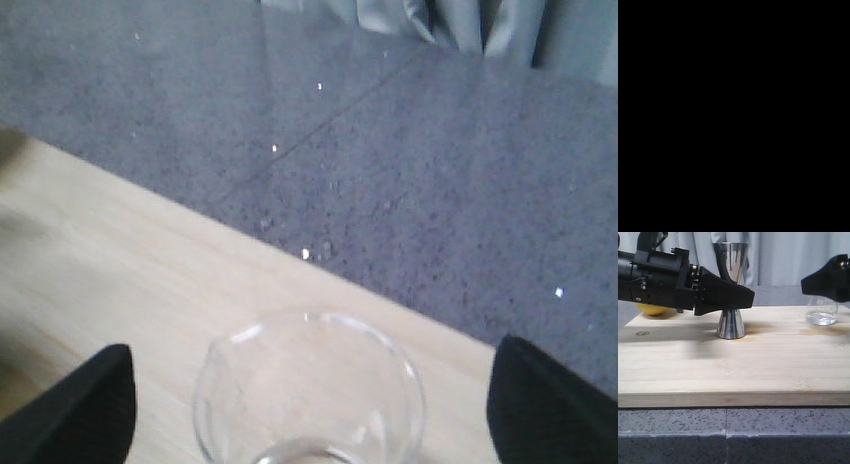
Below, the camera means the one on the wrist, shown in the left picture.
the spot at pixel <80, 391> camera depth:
9.2cm.
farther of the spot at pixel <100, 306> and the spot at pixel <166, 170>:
The spot at pixel <166, 170>.
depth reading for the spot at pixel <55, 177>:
29.3cm.
